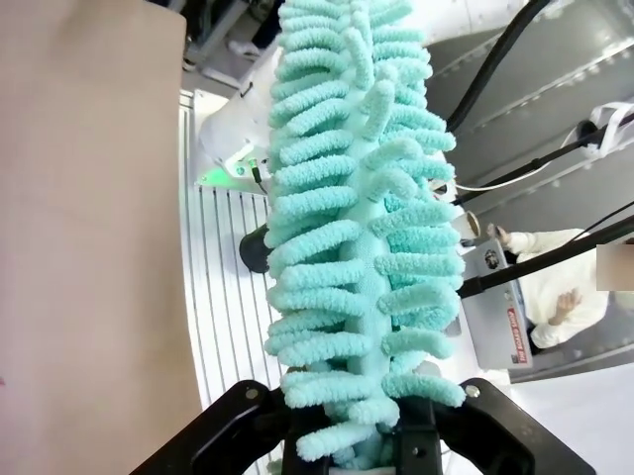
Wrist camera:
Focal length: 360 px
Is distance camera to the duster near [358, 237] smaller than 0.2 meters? yes
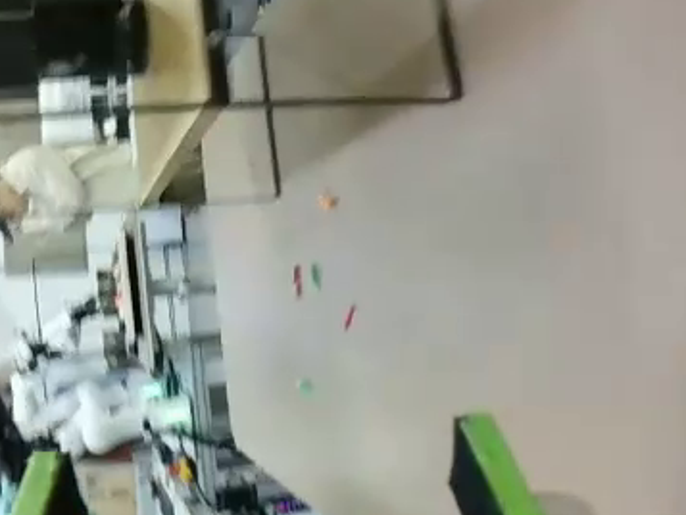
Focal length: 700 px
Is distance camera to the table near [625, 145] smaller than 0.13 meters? no
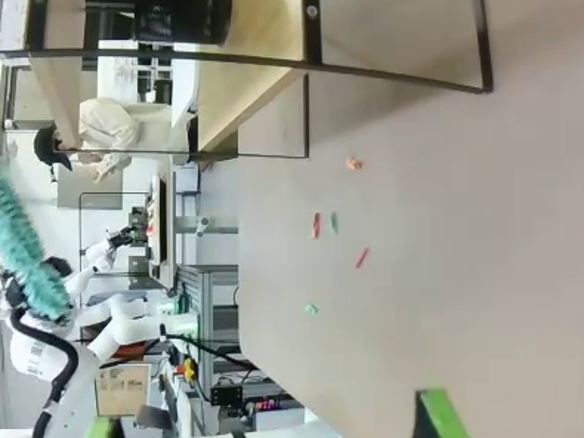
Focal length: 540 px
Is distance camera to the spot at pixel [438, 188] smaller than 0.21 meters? no
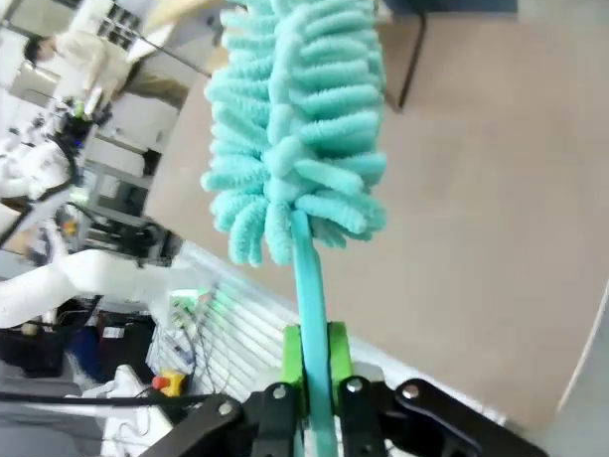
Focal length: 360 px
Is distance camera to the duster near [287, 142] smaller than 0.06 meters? no
